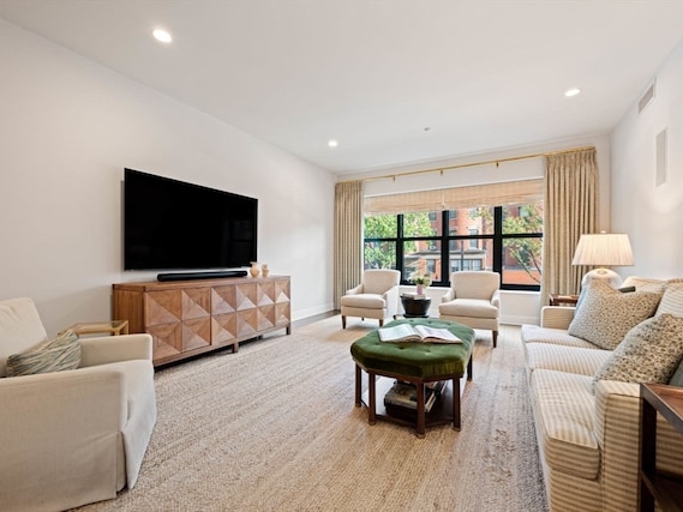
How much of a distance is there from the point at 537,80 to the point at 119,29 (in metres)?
3.51

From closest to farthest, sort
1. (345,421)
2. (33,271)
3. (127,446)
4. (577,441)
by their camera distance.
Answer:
1. (577,441)
2. (127,446)
3. (345,421)
4. (33,271)

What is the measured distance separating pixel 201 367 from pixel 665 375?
3.17 m

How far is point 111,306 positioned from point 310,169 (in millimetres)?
3644

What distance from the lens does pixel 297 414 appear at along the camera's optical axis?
6.82 feet

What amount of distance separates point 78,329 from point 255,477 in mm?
1920

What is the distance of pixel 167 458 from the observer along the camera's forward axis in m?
1.63

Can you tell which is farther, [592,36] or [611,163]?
[611,163]

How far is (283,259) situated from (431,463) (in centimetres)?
372

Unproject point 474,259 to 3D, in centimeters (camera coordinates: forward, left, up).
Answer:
(517, -221, -6)

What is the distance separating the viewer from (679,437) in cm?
100

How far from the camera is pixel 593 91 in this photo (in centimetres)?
308

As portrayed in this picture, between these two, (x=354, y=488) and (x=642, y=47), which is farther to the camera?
(x=642, y=47)

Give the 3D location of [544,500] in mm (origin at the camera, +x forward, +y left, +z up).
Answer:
(1329, -867, -1045)

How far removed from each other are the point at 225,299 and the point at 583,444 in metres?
3.08

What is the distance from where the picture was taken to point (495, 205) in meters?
4.83

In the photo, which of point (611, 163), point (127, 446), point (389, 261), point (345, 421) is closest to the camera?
point (127, 446)

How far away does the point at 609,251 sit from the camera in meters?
2.96

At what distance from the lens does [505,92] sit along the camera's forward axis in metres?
3.12

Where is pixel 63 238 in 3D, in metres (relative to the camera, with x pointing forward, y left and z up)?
(2.56, 2.25, 0.15)

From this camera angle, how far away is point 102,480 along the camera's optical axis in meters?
1.34

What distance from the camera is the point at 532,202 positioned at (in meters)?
4.59
